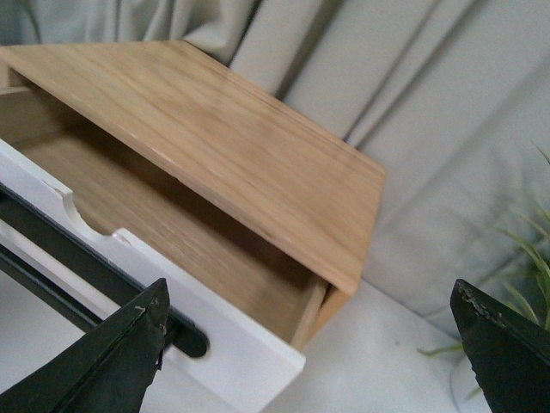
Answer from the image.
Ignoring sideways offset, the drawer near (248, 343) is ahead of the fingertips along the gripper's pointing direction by 5.9 centimeters.
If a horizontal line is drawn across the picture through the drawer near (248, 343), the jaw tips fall above it.
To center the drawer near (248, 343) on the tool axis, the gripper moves 2.4 centimeters to the left and 9.9 centimeters down.
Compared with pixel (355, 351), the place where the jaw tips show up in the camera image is higher.
